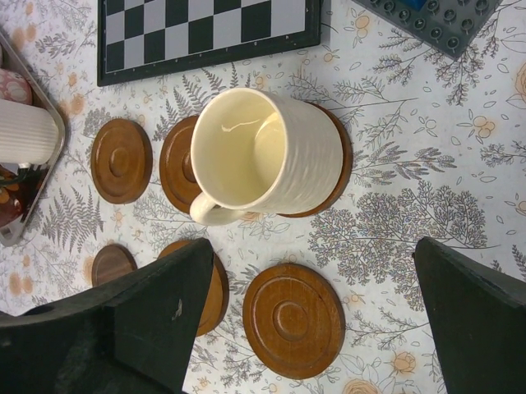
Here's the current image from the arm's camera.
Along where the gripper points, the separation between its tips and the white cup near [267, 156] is 167 mm.
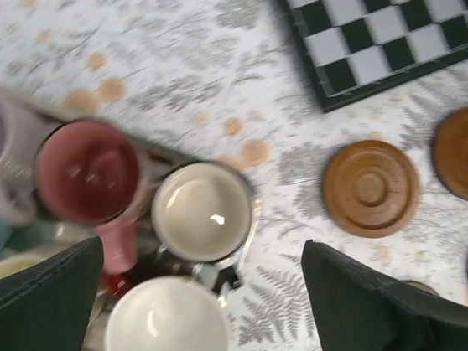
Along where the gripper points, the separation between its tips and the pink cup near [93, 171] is 162 mm.
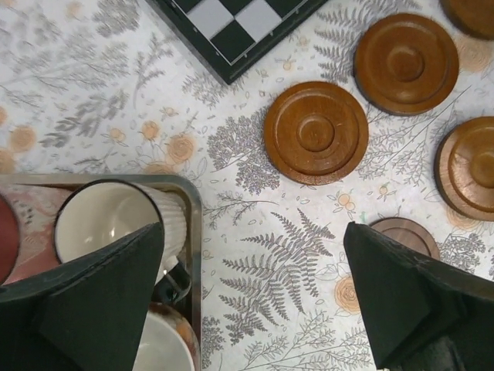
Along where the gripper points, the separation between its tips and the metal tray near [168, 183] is 145 mm.
